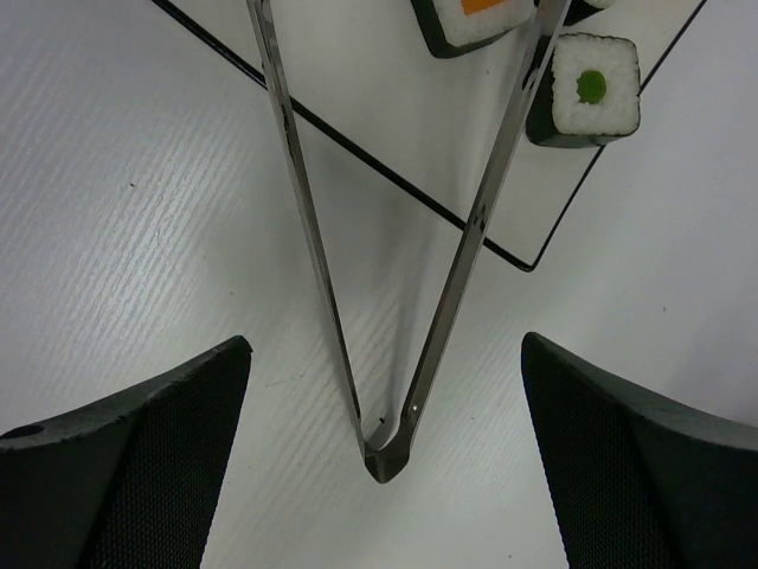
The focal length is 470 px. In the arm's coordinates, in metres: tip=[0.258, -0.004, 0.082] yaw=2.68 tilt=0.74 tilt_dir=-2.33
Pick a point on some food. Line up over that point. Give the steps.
Food: pixel (585, 106)
Where the gripper would land: (341, 298)
Error right in the picture ≈ 0.101 m
Error up in the picture ≈ 0.085 m
Picture right, in the arm's axes = (cos(yaw), sin(yaw)) = (cos(2.68), sin(2.68)) = (-0.895, 0.445)
Picture up, in the arm's axes = (-sin(yaw), cos(yaw)) = (-0.445, -0.895)
Move = error right × picture right + error up × picture up = 0.101 × (-0.895, 0.445) + 0.085 × (-0.445, -0.895) = (-0.128, -0.031) m
Target = tip + move = (0.258, -0.004) + (-0.128, -0.031) = (0.130, -0.035) m
Length of the move = √((-0.128)² + (-0.031)²) = 0.132 m
Already lined up (within 0.02 m)? 0.132 ≥ 0.02, so no
